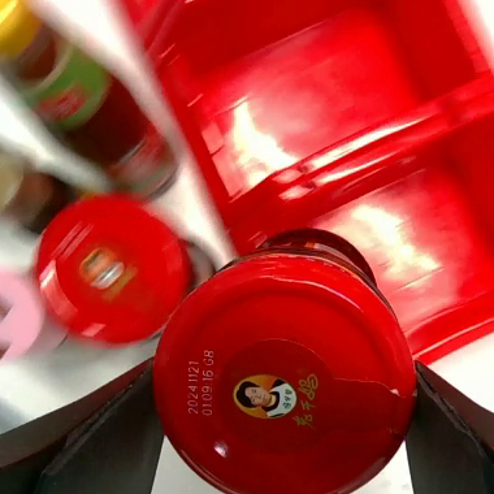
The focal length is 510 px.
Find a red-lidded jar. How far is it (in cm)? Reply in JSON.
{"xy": [285, 378], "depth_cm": 12.2}
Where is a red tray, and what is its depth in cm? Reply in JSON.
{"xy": [356, 118], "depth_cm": 35.1}
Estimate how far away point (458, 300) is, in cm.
35.5
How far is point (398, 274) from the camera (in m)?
0.353
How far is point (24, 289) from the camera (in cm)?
24.3
